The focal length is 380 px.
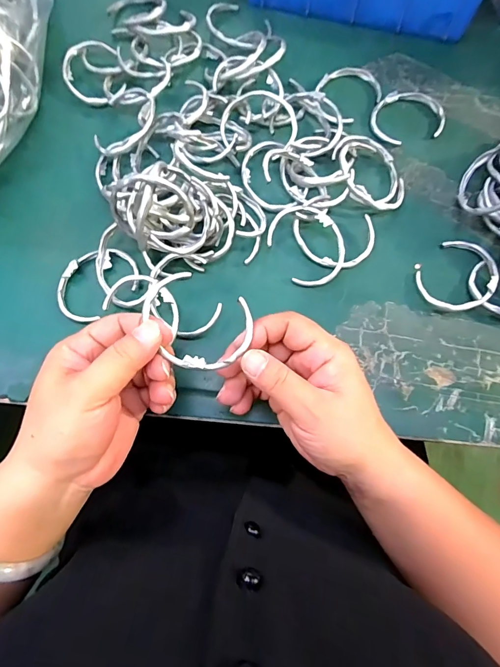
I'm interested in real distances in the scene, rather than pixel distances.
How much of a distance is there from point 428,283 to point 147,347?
0.755ft

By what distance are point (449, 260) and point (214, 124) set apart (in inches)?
9.45

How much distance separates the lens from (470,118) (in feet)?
1.165

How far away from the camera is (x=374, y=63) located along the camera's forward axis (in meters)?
0.372

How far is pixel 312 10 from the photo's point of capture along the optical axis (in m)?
0.382

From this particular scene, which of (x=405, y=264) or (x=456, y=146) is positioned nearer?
(x=405, y=264)

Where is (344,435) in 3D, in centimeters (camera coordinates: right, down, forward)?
(5.5, 5.9, 22.1)

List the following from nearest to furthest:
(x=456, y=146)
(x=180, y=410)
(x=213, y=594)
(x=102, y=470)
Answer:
(x=213, y=594), (x=102, y=470), (x=180, y=410), (x=456, y=146)

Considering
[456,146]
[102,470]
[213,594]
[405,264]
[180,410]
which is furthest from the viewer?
[456,146]

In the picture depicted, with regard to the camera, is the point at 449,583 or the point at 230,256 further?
the point at 230,256

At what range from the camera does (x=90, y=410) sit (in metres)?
0.200

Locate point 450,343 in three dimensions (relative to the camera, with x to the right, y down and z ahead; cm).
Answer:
(15.8, 0.8, 30.0)

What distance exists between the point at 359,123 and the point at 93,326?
30.2 cm

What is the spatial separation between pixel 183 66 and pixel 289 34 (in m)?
0.112

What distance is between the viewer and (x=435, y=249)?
32.0 cm

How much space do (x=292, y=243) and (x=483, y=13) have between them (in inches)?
12.61

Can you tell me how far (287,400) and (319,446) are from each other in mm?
32

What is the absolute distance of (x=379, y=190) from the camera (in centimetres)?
33.4

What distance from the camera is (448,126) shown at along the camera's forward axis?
13.92 inches

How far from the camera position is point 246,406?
0.262 metres

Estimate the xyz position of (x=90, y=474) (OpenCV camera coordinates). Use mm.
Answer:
(-92, 81, 218)

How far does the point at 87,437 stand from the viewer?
0.201 m

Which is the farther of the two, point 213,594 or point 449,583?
point 449,583
